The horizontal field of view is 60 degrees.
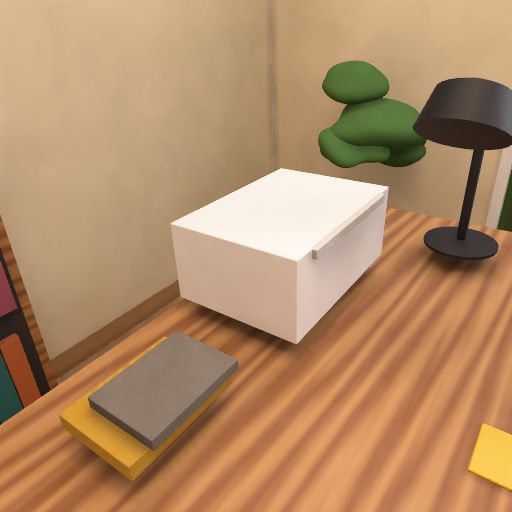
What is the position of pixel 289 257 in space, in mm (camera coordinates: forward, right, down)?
(747, 57, 3)

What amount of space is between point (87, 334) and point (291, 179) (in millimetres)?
1288

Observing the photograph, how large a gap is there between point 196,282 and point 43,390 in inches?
36.62

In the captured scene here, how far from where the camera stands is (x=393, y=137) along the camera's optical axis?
178.5cm

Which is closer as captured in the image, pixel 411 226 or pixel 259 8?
pixel 411 226

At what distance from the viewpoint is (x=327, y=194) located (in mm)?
1002

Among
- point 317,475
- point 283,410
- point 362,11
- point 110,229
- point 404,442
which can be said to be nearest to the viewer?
point 317,475

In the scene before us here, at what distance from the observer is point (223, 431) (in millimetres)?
710

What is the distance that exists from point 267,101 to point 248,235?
1.96 m

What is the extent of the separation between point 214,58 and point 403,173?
1135 millimetres

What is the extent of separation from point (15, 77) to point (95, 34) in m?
0.35

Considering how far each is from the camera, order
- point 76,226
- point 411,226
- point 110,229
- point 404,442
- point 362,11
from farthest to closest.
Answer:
1. point 362,11
2. point 110,229
3. point 76,226
4. point 411,226
5. point 404,442

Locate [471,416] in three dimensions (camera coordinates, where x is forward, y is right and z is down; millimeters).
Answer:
(718, 352, 262)

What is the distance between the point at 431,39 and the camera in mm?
2009

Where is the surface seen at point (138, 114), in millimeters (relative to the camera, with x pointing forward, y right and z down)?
(1858, -497, -598)

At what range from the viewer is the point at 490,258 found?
1168mm

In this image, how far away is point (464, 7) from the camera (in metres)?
1.89

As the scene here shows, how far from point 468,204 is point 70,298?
1.51 metres

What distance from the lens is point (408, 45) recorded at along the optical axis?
2075mm

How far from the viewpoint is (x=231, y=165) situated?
2460 millimetres

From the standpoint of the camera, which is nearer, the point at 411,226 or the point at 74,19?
the point at 411,226

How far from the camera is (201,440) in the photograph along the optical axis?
27.42 inches

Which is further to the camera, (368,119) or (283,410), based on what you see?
(368,119)
